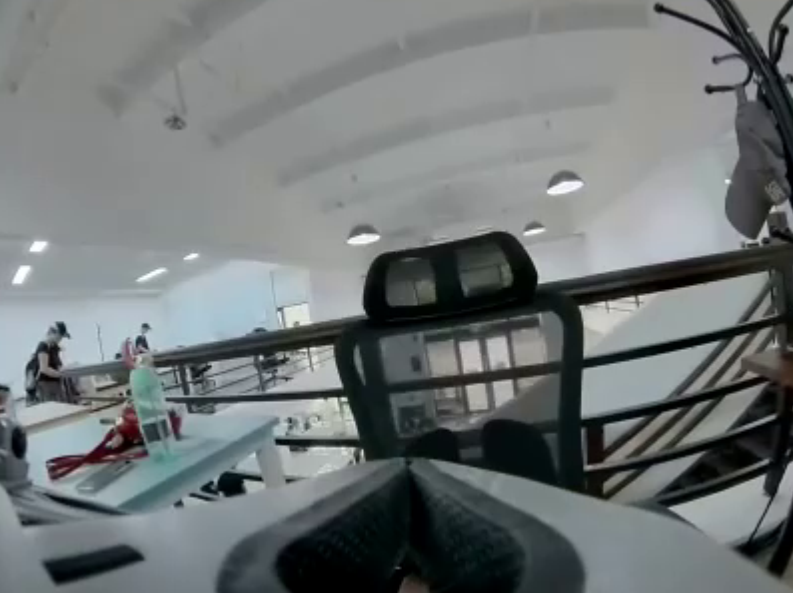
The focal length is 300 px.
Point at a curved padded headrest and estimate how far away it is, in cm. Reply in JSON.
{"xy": [478, 274], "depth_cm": 62.1}
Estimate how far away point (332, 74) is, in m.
2.73
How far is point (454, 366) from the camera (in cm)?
60.0
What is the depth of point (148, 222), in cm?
360.1
